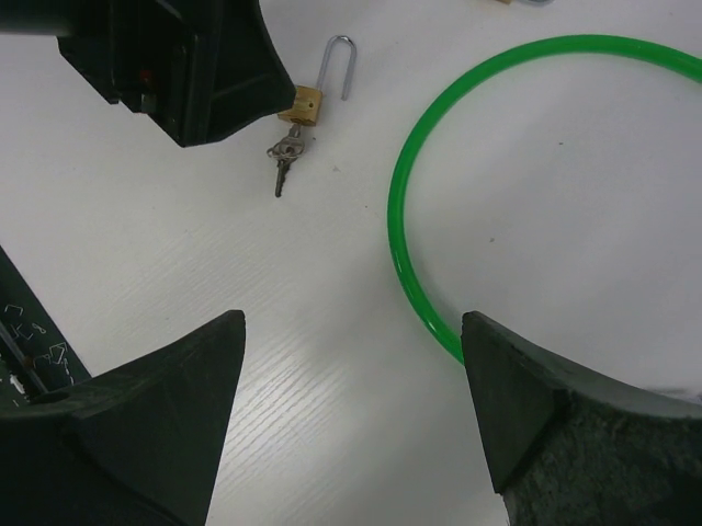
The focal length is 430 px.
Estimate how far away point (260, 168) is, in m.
0.33
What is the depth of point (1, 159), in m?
0.33
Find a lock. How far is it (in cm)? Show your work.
Location: (303, 114)
Edges: (296, 122), (305, 86)
Size in pixels = √((305 - 296)² + (122 - 86)²) = 37 px
Actual size ≈ 2.8 cm
Distance = focal length · actual size / size in pixels = 430 · 2.8 / 37 = 32.5 cm
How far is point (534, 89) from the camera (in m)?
0.34
